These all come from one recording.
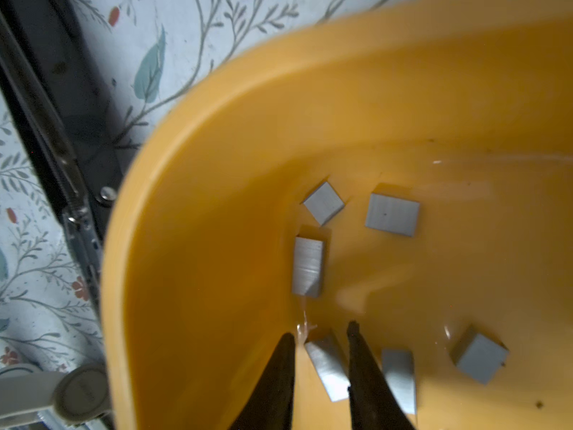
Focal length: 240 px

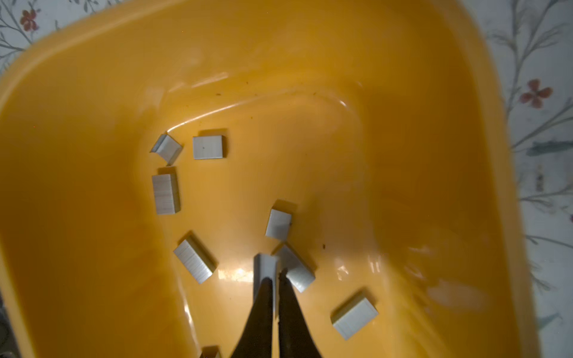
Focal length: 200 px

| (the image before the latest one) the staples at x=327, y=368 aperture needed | 1.2 centimetres |
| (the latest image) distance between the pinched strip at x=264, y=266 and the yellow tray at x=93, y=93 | 11.7 centimetres |
